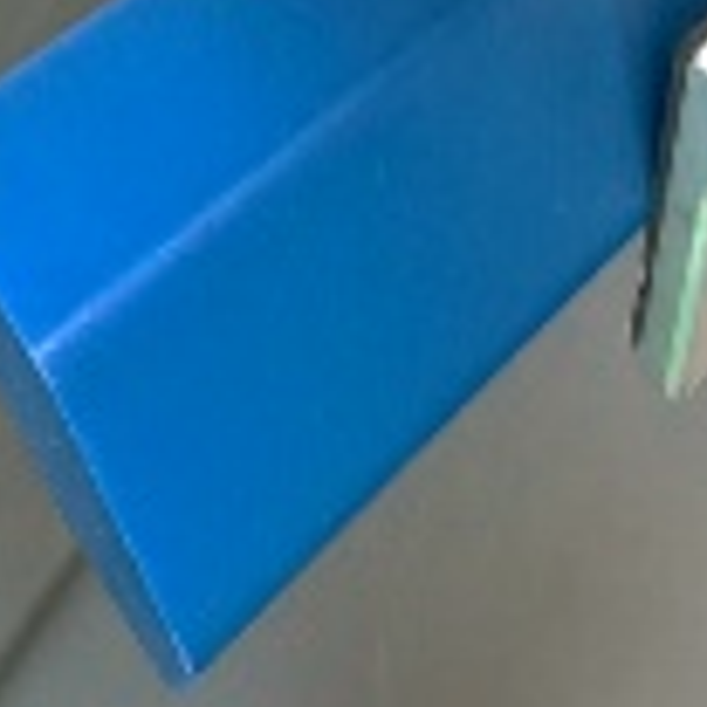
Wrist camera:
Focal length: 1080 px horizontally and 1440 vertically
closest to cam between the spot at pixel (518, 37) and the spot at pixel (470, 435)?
The spot at pixel (518, 37)

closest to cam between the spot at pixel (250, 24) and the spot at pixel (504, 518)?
The spot at pixel (250, 24)

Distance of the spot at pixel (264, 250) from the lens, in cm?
10.5 cm

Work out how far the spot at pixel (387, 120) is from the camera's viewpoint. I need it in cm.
11.0 cm

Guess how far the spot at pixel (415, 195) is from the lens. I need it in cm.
11.5 cm

